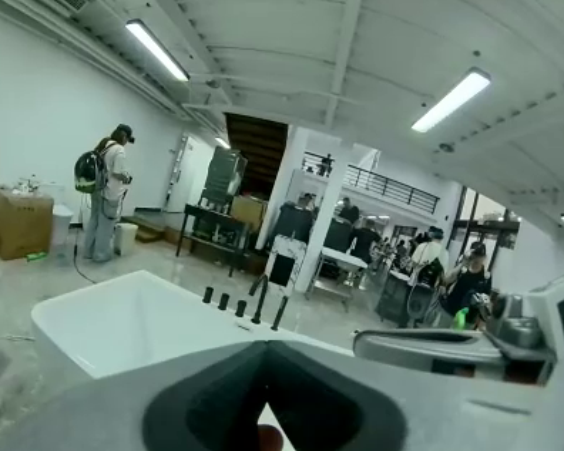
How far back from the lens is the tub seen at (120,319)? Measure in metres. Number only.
0.93
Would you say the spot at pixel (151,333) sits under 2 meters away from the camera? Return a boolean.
True
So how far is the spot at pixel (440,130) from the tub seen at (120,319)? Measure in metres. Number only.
3.86
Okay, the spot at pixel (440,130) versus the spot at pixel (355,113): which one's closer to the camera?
spot at pixel (440,130)
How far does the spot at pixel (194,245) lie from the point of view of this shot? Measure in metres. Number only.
3.57
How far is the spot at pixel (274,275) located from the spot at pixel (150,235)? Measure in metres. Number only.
2.27
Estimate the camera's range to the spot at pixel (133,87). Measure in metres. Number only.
2.80
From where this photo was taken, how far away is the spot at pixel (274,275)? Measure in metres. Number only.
2.98
